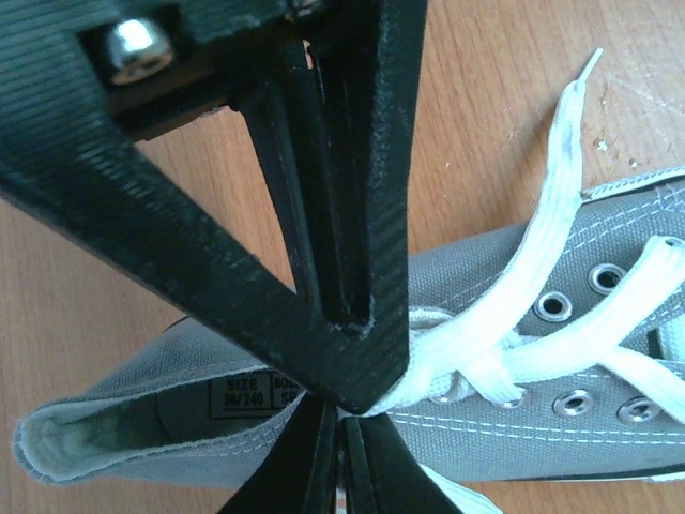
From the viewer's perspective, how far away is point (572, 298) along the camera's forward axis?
11.2 cm

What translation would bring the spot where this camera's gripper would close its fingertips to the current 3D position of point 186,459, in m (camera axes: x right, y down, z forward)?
(-0.042, 0.021, 0.019)

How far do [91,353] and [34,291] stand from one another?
0.04 m

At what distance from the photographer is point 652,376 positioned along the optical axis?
3.75 inches

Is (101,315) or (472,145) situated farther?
(101,315)

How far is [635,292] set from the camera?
0.316 ft

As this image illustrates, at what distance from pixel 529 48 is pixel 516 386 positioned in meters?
0.14

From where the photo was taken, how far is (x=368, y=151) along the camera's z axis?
0.205 feet

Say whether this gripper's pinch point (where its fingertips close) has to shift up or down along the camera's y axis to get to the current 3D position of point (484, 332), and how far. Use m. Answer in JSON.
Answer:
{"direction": "up", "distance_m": 0.018}

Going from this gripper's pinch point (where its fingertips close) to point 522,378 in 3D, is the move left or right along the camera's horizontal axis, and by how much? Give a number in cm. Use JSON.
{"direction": "right", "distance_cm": 4.1}

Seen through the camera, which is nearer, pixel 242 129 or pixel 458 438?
pixel 458 438

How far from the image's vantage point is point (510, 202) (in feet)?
0.53

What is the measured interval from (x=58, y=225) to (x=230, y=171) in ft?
0.50

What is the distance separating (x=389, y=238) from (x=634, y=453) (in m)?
0.10

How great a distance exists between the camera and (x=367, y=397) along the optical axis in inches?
2.87

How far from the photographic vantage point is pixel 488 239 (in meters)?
0.12

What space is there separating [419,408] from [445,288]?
1.34 inches

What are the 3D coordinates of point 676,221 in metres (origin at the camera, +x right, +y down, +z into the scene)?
(0.090, -0.010, 0.110)

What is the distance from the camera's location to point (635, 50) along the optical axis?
156 mm

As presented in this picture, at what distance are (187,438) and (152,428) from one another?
0.53 inches

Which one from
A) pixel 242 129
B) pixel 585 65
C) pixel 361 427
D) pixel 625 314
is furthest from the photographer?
pixel 242 129

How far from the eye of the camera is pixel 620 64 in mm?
157

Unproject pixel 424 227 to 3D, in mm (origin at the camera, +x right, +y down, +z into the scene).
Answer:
(34, -13, 166)

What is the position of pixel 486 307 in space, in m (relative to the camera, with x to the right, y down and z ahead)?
(0.033, 0.011, 0.094)

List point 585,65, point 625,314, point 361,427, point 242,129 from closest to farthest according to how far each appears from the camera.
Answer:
point 361,427
point 625,314
point 585,65
point 242,129

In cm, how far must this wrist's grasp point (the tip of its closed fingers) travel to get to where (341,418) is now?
1.6
